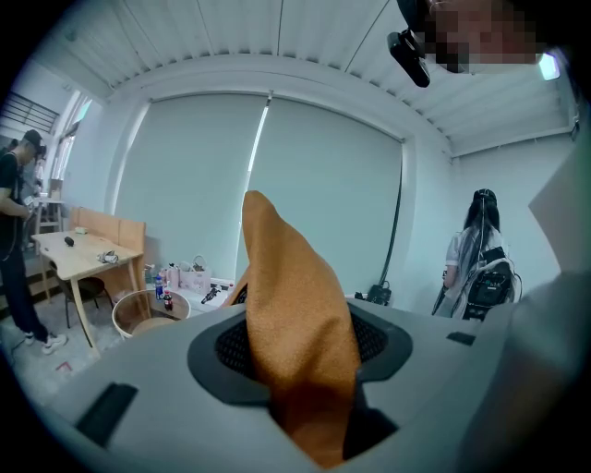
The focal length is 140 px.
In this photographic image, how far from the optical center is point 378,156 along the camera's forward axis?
4.553 feet

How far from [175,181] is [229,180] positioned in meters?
0.587

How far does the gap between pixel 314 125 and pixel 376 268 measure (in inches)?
70.29

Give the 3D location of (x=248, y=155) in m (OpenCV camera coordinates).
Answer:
(-0.452, -0.751, 1.199)

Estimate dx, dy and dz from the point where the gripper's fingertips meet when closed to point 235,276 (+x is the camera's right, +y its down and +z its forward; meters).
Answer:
(-0.595, 0.359, 1.140)

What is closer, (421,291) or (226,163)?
(226,163)

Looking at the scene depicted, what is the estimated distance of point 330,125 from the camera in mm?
1263

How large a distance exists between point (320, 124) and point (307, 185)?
2.345 feet

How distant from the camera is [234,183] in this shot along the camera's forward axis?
3.959 feet

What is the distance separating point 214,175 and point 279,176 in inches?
24.63

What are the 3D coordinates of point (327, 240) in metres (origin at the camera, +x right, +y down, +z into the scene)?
(0.317, 0.069, 1.399)

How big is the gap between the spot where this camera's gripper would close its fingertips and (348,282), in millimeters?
1599

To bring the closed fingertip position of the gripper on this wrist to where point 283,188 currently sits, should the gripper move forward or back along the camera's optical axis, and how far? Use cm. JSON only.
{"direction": "forward", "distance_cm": 116.3}

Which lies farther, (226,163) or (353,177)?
(353,177)

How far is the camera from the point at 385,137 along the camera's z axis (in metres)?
1.370

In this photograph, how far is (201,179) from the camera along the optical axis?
45.25 inches

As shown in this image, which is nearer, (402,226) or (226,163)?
(226,163)

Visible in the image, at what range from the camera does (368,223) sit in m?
1.463

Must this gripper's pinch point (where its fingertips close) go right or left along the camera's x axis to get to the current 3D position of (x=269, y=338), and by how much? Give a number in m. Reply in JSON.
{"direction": "left", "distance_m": 0.024}

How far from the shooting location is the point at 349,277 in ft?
4.924

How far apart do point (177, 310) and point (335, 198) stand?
1.768 metres

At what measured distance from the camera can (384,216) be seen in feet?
4.890

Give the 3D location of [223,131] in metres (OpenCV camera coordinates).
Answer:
(-0.736, -1.032, 1.127)

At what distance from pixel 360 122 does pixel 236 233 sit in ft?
6.116

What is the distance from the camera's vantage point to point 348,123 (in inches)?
50.62
